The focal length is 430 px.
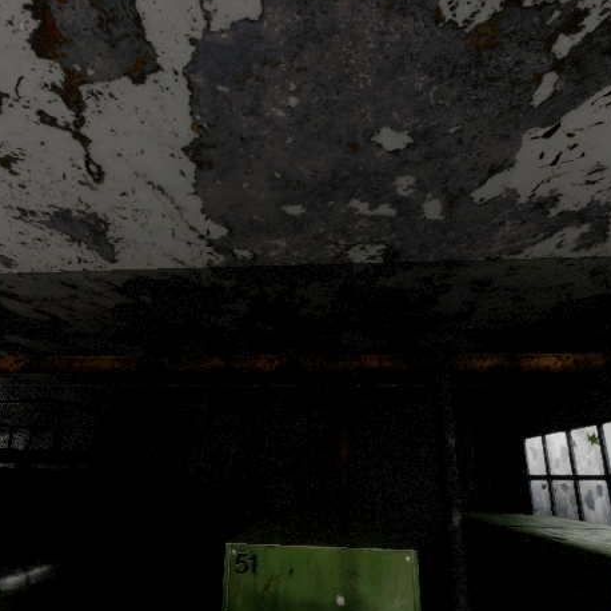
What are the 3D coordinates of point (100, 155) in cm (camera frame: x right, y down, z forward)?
(-217, -155, 460)

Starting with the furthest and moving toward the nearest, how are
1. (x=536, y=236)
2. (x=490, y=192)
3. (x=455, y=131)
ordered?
(x=536, y=236), (x=490, y=192), (x=455, y=131)

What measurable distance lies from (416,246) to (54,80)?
465 centimetres

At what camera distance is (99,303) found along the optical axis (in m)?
8.31

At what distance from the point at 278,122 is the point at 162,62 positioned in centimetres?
110

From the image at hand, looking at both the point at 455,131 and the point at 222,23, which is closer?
the point at 222,23

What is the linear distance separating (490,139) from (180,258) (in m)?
4.41

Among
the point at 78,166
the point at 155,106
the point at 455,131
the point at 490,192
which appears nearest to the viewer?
the point at 155,106

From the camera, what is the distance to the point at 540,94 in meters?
4.00

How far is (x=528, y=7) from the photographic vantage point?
3.33 m

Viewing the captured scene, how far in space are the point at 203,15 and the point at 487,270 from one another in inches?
212

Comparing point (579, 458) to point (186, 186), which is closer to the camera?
point (186, 186)

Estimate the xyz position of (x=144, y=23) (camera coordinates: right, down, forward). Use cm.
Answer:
(-121, -207, 337)

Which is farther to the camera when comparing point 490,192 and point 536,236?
point 536,236

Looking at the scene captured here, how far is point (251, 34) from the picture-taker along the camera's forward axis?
3.46 meters

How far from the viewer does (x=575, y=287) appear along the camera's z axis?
7.59m

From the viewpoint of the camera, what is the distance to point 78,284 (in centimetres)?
752

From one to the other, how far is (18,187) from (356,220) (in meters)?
4.12

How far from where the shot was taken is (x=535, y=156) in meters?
4.69

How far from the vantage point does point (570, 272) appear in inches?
279

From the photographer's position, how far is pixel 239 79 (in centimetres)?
381

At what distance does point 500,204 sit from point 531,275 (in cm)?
229

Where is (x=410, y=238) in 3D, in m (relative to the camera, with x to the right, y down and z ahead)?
(1.43, -0.89, 6.12)
